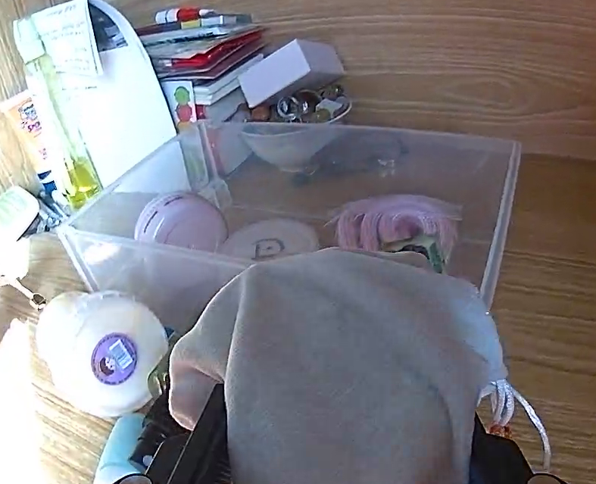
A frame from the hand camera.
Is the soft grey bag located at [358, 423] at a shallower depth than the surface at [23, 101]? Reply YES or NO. YES
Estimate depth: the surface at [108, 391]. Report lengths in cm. 22.6 centimeters
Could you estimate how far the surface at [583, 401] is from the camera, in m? 0.194 meters
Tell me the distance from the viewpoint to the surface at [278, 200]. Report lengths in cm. 39.5 centimeters
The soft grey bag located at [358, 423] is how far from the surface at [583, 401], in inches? 6.7 inches
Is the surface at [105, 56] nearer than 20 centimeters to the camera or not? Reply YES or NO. NO
